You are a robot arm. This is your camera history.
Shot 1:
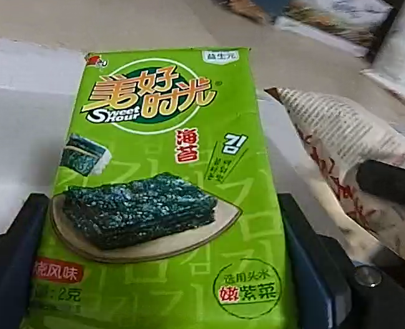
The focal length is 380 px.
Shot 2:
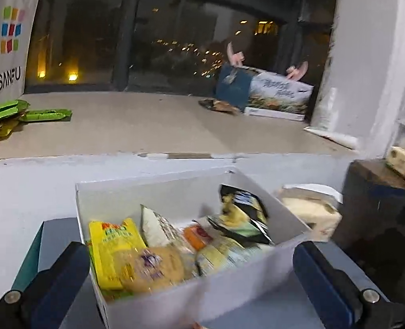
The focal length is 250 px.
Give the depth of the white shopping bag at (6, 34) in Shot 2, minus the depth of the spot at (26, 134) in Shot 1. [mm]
125 mm
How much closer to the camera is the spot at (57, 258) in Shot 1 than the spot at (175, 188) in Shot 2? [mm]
318 mm
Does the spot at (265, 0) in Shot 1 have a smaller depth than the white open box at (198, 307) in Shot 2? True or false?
False
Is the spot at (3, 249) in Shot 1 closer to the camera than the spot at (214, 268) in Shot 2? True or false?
True
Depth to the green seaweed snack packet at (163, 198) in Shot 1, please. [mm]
111 mm
